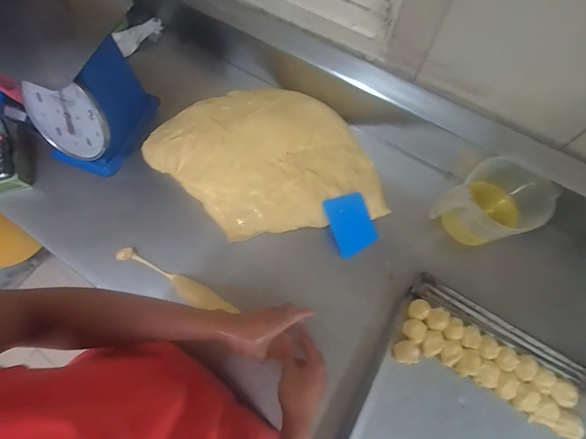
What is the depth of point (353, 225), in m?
0.65
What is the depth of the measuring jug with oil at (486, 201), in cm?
60.4
